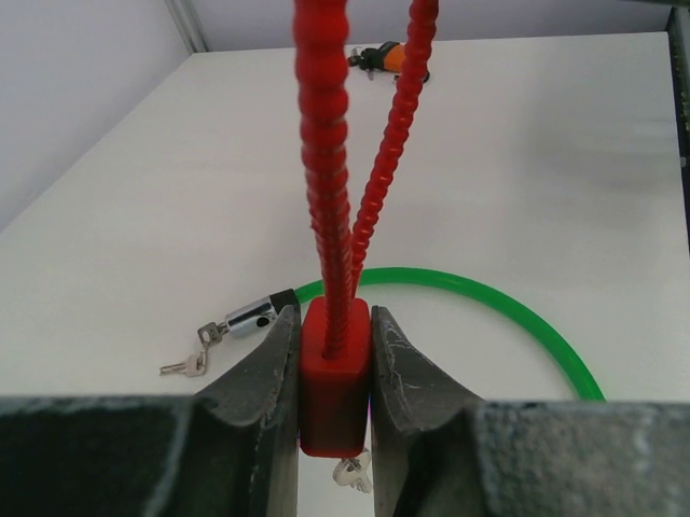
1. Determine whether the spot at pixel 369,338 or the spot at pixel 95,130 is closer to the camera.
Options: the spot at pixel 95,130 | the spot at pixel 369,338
the spot at pixel 369,338
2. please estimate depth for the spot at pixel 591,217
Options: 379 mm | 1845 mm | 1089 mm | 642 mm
379 mm
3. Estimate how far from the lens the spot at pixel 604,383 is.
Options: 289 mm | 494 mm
289 mm
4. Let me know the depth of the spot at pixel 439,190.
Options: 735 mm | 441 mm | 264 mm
441 mm
